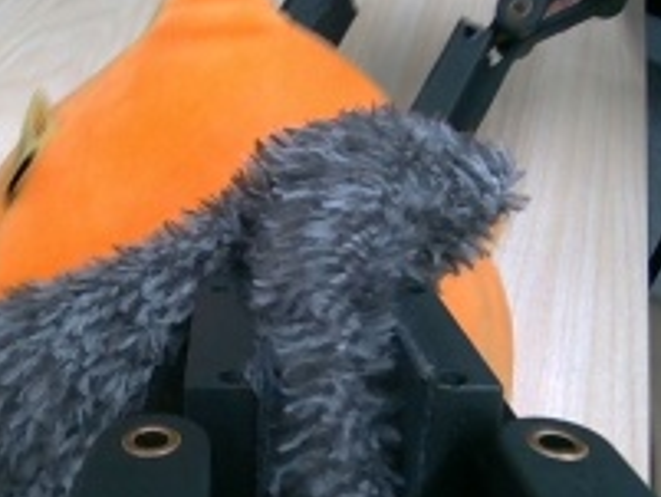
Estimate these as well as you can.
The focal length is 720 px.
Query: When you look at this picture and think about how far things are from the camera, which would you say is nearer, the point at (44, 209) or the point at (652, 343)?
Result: The point at (44, 209).
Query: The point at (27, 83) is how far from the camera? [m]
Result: About 0.271 meters.
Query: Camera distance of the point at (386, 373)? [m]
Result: About 0.083 meters.
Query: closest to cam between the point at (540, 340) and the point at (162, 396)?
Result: The point at (162, 396).
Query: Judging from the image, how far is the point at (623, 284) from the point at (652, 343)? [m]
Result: About 0.129 meters.
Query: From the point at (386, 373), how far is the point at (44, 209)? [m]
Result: About 0.073 meters.
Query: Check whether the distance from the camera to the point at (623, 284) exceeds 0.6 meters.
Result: No.
